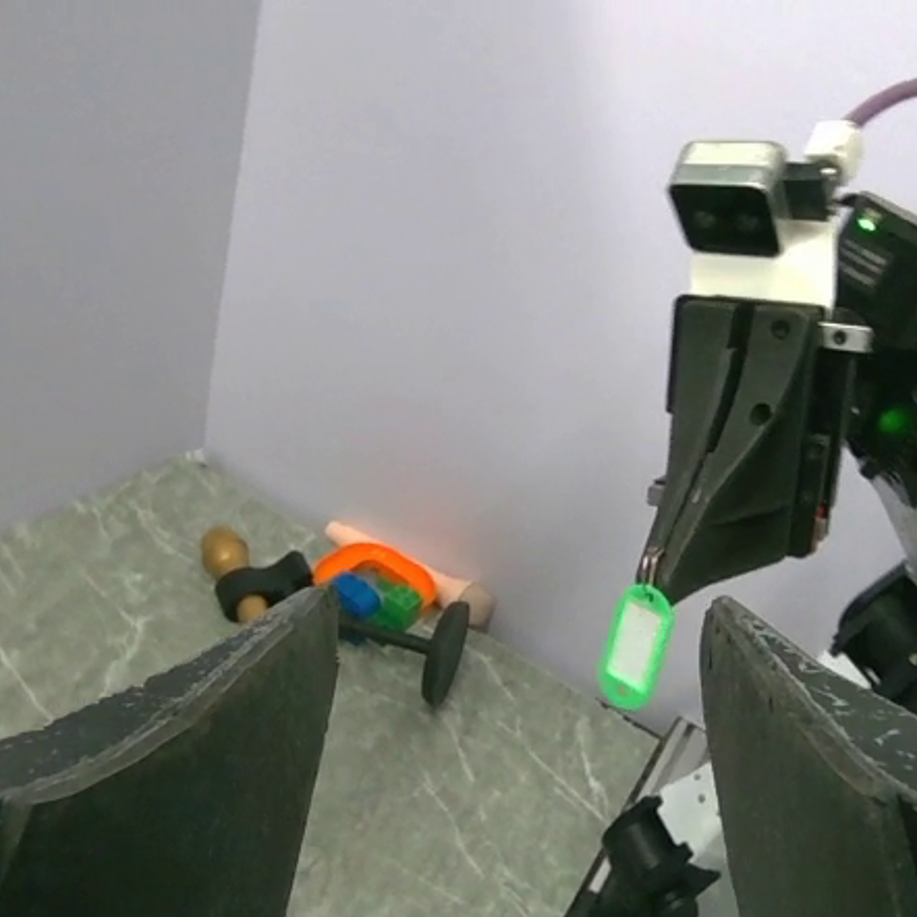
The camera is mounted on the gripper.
- hand lateral shift for the keys at [637, 650]: right: 3.4 centimetres
- the keys at [637, 650] depth from viewpoint: 31.8 centimetres
